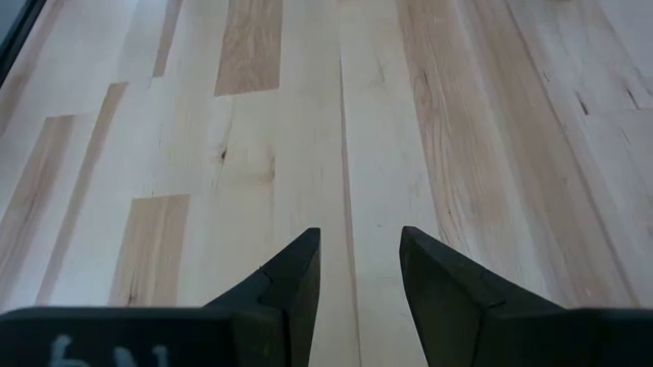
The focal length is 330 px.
Judging by depth only, is the spot at pixel column 359, row 331 nearer to the viewer than the spot at pixel column 589, row 134? (Y/N) Y
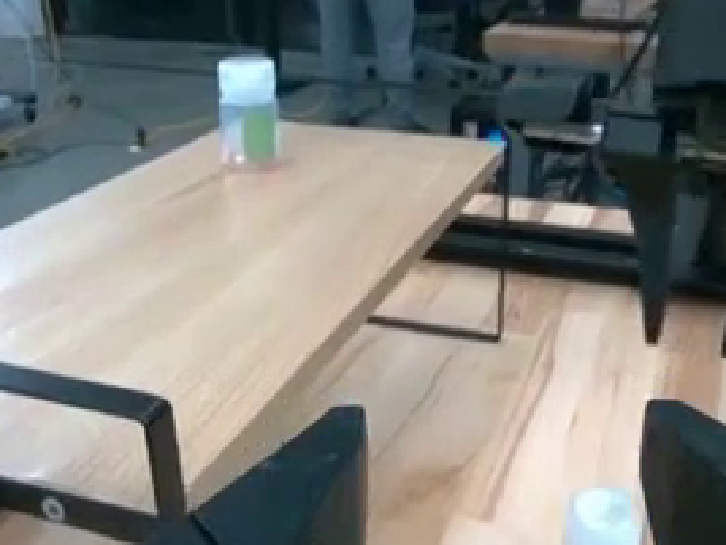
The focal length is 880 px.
Judging by depth only, is the spot at pixel column 564, row 33 nearer to the viewer than the spot at pixel column 196, row 104? (Y/N) Y
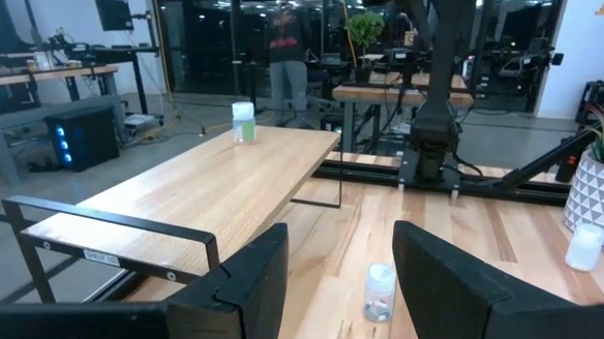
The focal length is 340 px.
Judging by depth only, is the spot at pixel column 552, row 251 nearer to the viewer than the spot at pixel column 511, row 211? (Y/N) Y
